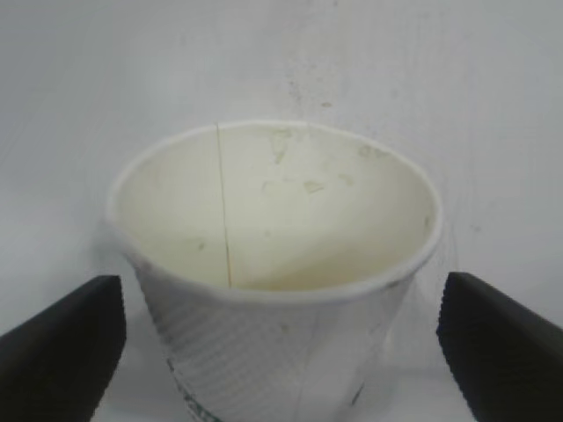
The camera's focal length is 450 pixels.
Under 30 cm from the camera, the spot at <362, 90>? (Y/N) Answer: Y
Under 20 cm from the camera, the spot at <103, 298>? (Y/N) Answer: Y
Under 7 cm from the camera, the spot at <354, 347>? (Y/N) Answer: N
